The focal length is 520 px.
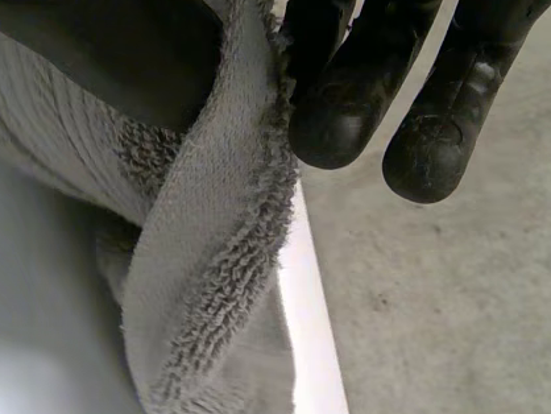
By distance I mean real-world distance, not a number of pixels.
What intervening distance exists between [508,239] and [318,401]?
1.011 ft

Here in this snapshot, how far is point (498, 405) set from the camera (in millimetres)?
619

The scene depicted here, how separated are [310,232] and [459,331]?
22.9cm

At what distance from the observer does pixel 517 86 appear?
68.8 centimetres

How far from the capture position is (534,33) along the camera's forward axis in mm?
696

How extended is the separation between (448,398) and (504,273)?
16.8cm

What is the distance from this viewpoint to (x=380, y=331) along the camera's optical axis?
2.233 feet

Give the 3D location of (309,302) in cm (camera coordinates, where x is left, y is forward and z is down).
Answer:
(-4.1, 64.2, 11.7)

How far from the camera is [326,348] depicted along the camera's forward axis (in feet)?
2.15

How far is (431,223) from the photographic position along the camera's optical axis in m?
0.69

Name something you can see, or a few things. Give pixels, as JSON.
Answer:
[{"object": "towel", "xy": [219, 276]}]

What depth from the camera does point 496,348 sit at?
63.3 cm

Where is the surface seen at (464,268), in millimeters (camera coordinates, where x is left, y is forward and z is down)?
(-239, 663, 77)

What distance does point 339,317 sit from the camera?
0.70m

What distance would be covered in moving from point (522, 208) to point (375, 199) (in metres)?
0.18
